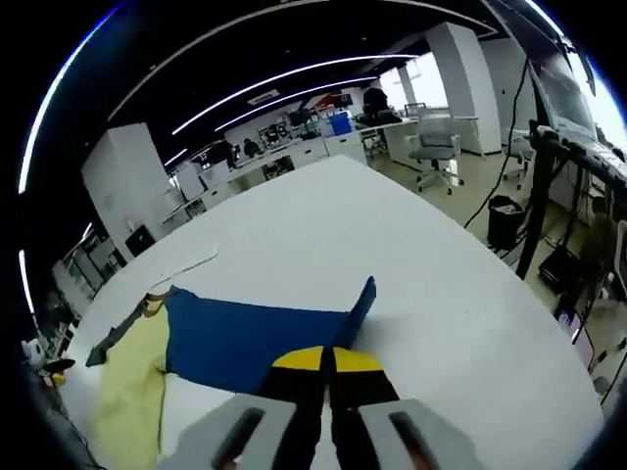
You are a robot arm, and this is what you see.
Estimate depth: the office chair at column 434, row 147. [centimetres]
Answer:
188.9cm
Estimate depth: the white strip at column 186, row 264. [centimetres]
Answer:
44.8cm
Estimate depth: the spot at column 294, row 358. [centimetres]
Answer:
9.5cm
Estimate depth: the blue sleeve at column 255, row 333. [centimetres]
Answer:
20.6cm
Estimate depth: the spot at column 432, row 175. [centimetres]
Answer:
214.6cm
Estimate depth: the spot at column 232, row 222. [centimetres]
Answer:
57.9cm
